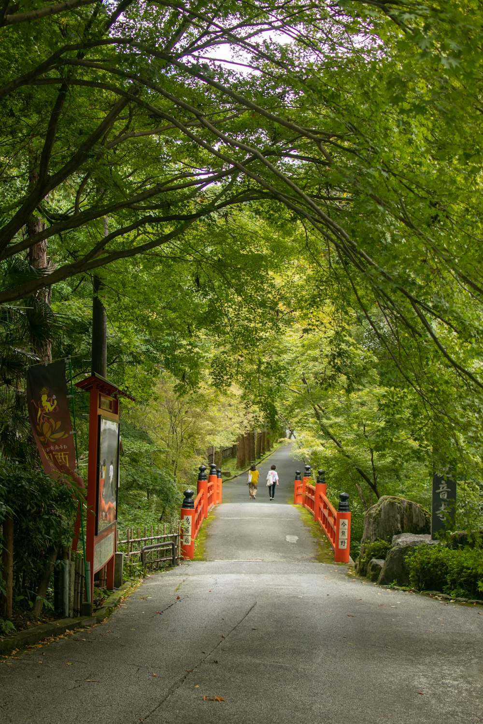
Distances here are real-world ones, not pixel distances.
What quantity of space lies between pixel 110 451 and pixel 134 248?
2906 mm

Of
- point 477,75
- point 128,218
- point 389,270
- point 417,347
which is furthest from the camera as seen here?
point 128,218

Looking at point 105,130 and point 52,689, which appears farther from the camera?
point 105,130

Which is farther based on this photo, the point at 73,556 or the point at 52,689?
the point at 73,556

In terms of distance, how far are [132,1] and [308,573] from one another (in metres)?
11.3

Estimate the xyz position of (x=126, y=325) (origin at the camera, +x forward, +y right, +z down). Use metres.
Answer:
(12.82, -2.28, -0.73)

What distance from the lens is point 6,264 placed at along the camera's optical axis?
919cm

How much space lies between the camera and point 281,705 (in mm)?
4789

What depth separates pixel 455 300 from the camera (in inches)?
254

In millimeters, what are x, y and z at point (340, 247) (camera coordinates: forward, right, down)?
(6742, 1035, -1191)

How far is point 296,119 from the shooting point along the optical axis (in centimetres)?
783

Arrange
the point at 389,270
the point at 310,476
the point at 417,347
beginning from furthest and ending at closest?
1. the point at 310,476
2. the point at 417,347
3. the point at 389,270

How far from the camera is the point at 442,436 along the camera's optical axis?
6570 millimetres

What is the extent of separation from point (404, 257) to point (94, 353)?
24.7ft

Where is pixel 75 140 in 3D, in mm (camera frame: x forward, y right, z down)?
(7832, -2010, -2683)

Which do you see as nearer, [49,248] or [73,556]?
[73,556]

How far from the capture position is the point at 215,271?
1139 centimetres

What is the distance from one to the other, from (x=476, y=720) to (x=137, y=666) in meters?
2.87

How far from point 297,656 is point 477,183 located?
5.10 m

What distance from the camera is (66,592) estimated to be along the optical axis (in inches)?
306

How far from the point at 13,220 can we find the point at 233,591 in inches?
263

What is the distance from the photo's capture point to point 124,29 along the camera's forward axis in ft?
23.9

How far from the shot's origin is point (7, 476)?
693 centimetres
